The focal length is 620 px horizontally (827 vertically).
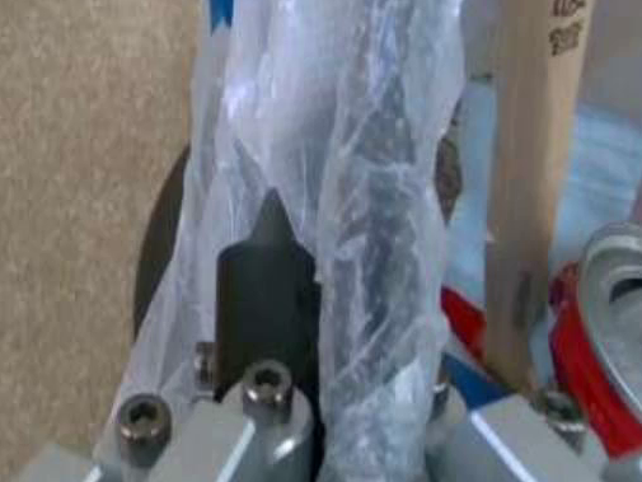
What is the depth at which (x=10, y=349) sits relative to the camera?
399 millimetres

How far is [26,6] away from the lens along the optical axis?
46.3 centimetres

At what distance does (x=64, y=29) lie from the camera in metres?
0.469

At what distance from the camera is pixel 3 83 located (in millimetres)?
442

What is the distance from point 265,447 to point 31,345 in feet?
1.192

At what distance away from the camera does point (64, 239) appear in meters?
0.429

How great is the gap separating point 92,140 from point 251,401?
0.398m

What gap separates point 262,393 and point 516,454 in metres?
0.039

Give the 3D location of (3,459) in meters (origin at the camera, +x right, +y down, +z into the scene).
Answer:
(-0.208, 0.108, 0.381)

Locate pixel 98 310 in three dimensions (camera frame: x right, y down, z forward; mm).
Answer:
(-160, 37, 426)

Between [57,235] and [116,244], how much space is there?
4.2 centimetres

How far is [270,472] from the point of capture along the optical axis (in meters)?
0.097

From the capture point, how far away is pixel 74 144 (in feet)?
1.476

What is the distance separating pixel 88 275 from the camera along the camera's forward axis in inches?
16.91

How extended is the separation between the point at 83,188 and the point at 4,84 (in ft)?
0.285

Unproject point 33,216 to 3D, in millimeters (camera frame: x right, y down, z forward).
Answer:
(-209, -13, 426)

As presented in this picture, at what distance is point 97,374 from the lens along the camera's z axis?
1.361ft
